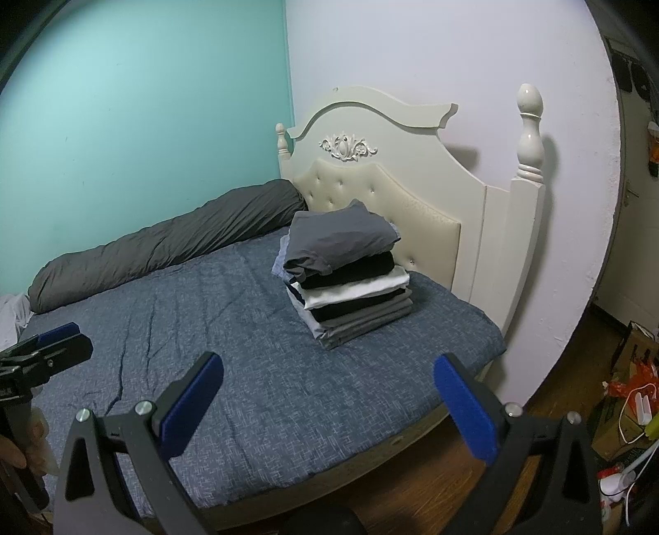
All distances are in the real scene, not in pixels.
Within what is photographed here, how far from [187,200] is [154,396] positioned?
3.912 feet

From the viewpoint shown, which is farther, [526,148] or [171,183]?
[171,183]

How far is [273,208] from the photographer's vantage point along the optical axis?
1.209 metres

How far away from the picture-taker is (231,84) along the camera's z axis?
1079 mm

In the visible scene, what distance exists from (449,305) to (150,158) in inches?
63.38

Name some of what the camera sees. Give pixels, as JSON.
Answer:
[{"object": "white cord", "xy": [620, 419]}]

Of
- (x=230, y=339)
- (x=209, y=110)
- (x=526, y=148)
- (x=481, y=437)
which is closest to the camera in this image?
(x=481, y=437)

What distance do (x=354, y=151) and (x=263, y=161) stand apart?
0.824 m

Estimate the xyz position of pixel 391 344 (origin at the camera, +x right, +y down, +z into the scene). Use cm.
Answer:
(14.1, 13.8, 55.0)

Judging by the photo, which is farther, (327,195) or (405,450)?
(327,195)

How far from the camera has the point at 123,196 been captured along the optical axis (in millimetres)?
1051

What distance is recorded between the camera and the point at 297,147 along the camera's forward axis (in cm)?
120.7

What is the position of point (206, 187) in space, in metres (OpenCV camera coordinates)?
(-0.731, -0.574, 1.309)

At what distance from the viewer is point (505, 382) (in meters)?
0.642

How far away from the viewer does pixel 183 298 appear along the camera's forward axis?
2.759 feet

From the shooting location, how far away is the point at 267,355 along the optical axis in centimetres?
58.6

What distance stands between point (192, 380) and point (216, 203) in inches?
52.68

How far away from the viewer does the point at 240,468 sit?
0.331 metres
